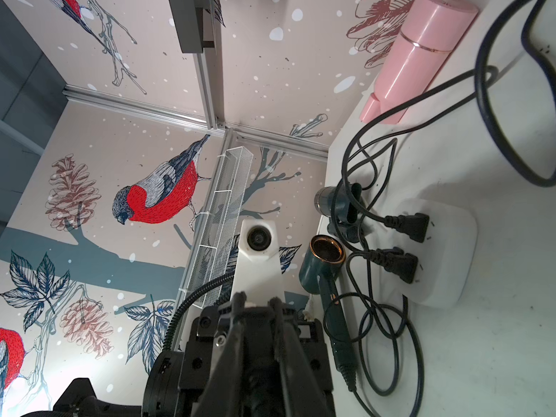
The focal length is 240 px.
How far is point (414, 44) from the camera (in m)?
0.292
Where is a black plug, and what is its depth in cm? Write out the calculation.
Location: (412, 225)
Edge pixels: (384, 218), (426, 229)
Span in pixels = √((426 − 384)² + (229 − 218)²) = 43 px
Actual span ≈ 4.2 cm
Depth = focal length × actual span ÷ span in pixels = 240 × 4.2 ÷ 43 = 23.4 cm
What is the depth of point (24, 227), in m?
0.727
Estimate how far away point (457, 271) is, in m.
0.219
